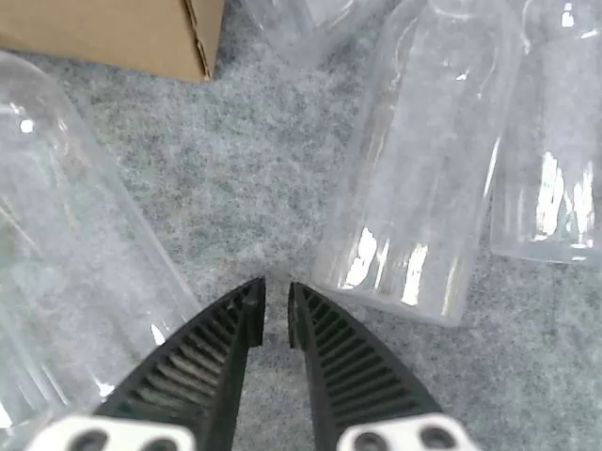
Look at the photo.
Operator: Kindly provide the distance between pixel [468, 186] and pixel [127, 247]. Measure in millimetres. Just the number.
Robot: 120
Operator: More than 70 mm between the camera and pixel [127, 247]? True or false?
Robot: True.
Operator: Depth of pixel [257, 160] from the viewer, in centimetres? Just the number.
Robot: 14.7
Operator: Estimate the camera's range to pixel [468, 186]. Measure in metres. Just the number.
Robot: 0.154
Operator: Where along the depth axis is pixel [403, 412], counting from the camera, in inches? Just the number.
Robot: 3.3
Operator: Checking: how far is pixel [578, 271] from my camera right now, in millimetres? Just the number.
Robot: 156
